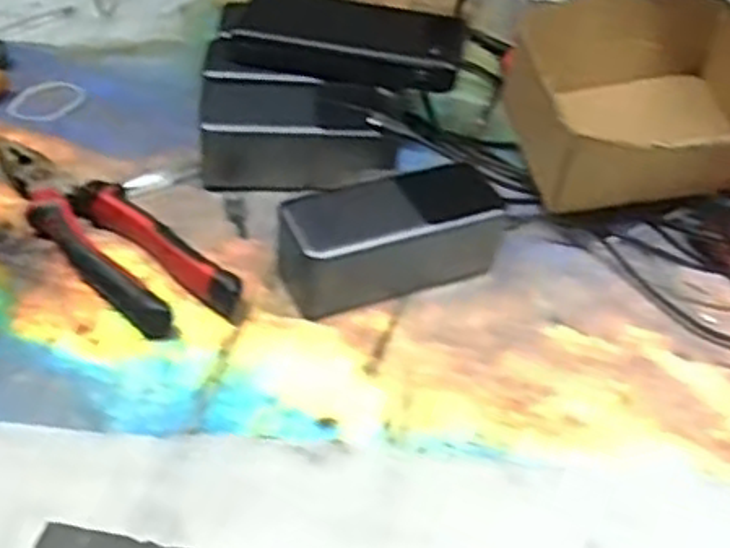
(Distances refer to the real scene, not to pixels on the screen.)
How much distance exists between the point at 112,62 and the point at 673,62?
0.413m

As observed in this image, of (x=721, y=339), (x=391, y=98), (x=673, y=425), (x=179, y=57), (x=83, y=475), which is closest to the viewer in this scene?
(x=83, y=475)

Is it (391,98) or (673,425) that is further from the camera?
(391,98)

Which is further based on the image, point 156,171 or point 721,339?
point 156,171

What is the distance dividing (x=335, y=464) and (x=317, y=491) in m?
0.018

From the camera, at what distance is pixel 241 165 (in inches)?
23.77

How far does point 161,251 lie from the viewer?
52.1 centimetres

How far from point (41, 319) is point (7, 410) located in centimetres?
6.6

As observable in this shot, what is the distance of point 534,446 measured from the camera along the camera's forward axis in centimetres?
46.7

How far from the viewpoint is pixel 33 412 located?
45.0 cm

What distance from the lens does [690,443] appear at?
1.563 feet

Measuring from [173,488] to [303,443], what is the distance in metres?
0.067

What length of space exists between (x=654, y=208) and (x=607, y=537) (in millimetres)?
254

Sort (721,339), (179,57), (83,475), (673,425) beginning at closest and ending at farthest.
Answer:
(83,475)
(673,425)
(721,339)
(179,57)

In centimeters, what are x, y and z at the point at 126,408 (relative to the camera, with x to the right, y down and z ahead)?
(-12.2, 6.9, 46.1)

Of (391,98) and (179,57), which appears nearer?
(391,98)

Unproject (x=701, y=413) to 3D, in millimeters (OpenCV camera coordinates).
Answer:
(181, 75, 488)

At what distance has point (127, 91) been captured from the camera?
675 millimetres

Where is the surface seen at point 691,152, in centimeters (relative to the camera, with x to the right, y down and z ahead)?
(19.3, -7.2, 53.5)

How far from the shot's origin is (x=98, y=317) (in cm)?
50.6

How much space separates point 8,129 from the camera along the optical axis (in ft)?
2.028

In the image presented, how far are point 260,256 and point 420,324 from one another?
0.106 meters

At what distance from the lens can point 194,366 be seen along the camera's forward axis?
19.12 inches
